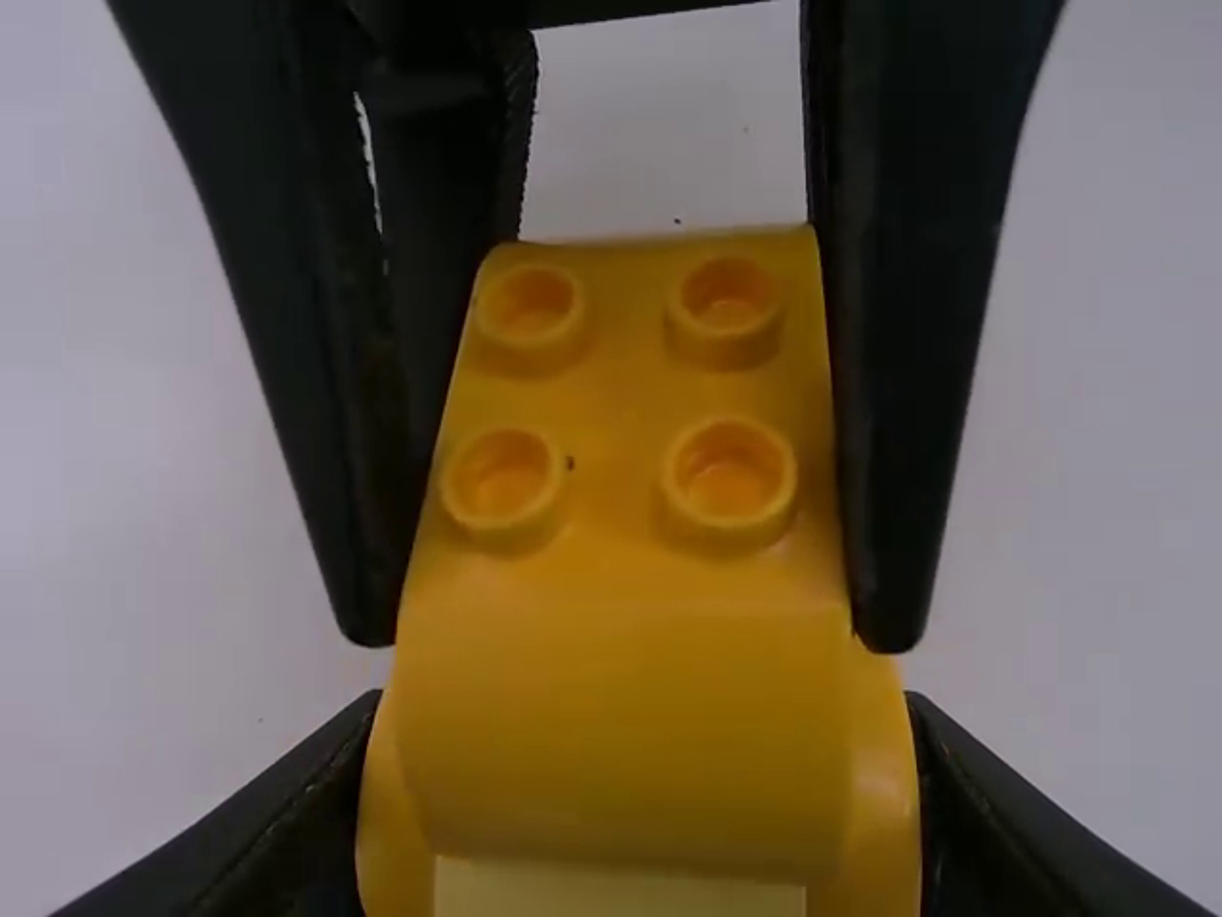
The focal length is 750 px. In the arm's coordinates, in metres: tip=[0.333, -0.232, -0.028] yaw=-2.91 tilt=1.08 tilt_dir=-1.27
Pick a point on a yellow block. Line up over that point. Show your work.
Yellow block: pixel (634, 682)
Going straight down, the gripper lands at: (631, 736)
Offset right in the image ~ 0.006 m
Offset up in the image ~ -0.008 m (as if seen from straight overhead; perspective puts the point's pixel above the landing spot)
Image right, in the arm's axes = (cos(yaw), sin(yaw)) = (cos(-2.91), sin(-2.91)) = (-0.973, -0.230)
Image up, in the arm's axes = (-sin(yaw), cos(yaw)) = (0.230, -0.973)
Move = offset right * image right + offset up * image up = 0.006 * (-0.973, -0.230) + (-0.008) * (0.230, -0.973) = (-0.008, 0.006) m
Goal = tip + move = (0.333, -0.232) + (-0.008, 0.006) = (0.325, -0.226) m
Distance to move = sqrt((-0.008)**2 + 0.006**2) = 0.010 m
Lined up already (within 0.02 m)? 0.010 < 0.02, so yes
